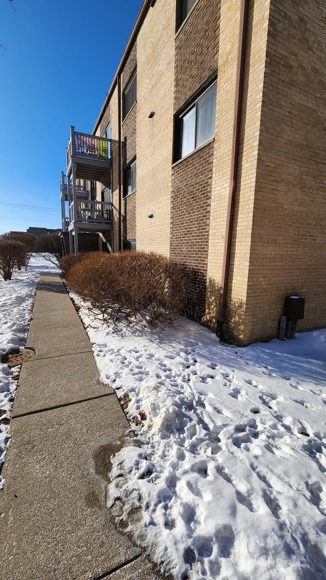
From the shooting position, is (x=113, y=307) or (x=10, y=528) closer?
(x=10, y=528)

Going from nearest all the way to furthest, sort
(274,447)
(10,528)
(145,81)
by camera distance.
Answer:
1. (10,528)
2. (274,447)
3. (145,81)

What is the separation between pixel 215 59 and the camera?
5.34 meters

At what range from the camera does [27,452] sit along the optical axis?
217 cm

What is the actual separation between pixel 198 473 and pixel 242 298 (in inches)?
121

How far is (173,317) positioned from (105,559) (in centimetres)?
413

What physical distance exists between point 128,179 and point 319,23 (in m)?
9.02

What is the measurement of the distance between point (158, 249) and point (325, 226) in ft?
15.3

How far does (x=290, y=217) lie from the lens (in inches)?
187

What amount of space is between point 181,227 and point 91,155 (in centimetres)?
964

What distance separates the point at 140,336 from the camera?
4.80 m

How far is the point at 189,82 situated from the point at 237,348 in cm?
653

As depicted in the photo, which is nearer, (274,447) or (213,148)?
(274,447)

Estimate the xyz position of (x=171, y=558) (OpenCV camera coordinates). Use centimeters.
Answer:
(5, 155, 146)

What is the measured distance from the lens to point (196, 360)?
390cm

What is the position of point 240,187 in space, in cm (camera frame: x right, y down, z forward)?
(139, -184, 456)

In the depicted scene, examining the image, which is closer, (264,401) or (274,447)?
(274,447)

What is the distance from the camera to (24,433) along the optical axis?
7.82 ft

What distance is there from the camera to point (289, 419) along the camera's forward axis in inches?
104

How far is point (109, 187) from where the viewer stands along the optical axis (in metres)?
15.0

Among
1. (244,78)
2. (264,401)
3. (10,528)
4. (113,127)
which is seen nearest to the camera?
(10,528)

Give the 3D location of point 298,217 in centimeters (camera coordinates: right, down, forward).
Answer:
(258, -138, 485)

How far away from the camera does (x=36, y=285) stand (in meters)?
10.5
